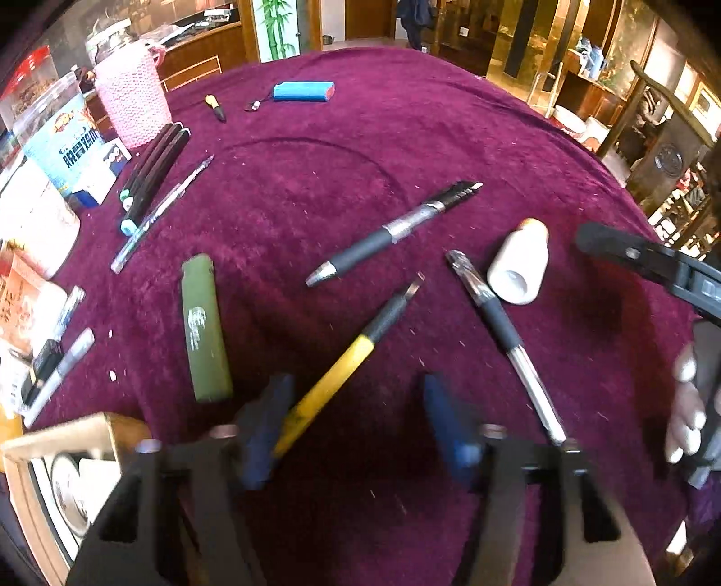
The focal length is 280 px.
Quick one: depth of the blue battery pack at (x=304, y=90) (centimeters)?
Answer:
That's 24.1 cm.
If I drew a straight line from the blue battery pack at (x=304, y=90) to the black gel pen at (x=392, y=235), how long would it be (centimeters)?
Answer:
Looks like 23.3 cm.
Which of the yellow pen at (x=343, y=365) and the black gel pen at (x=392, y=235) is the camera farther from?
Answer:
The farther one is the black gel pen.
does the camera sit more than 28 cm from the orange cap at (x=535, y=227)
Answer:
Nope
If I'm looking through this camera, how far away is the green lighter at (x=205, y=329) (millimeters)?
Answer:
About 121 mm.
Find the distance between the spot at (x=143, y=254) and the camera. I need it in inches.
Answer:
Depth: 6.0 in.
